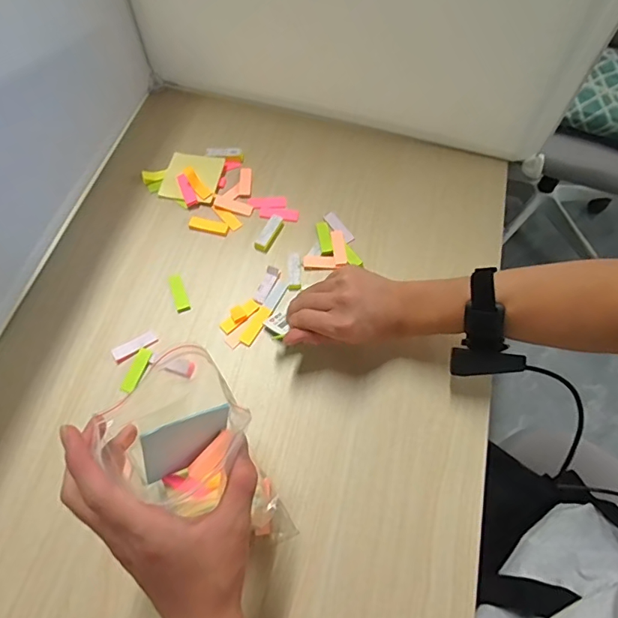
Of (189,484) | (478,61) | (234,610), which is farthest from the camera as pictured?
(478,61)

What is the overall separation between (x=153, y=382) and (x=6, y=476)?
0.562ft

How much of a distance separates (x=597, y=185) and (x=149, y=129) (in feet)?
3.131

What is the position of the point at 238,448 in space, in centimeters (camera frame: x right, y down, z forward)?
(-5.0, 9.8, 32.9)

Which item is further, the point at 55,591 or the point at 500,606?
the point at 500,606

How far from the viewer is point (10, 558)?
438 millimetres

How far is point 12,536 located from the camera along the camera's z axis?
44.7 centimetres

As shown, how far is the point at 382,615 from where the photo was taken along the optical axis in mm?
421

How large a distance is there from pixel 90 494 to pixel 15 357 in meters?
0.322

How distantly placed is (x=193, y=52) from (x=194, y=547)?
0.646 metres

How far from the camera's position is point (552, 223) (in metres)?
1.384

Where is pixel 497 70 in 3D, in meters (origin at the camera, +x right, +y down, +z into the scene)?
(0.239, -0.302, 0.590)

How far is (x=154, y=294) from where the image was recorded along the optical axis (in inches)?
22.16

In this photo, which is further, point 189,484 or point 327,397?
point 327,397

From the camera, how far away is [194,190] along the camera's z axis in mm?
618

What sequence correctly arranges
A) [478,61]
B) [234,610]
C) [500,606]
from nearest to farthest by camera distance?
[234,610] < [500,606] < [478,61]

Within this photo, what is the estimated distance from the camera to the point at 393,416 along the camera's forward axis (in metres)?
0.497

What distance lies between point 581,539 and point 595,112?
88.1 cm

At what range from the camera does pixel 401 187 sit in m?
0.644

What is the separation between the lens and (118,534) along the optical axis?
0.288 metres

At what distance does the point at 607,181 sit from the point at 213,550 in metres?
1.112

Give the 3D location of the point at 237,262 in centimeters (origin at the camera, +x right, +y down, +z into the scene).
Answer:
(-9.0, -5.9, 58.3)

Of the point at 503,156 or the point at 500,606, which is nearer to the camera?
the point at 500,606
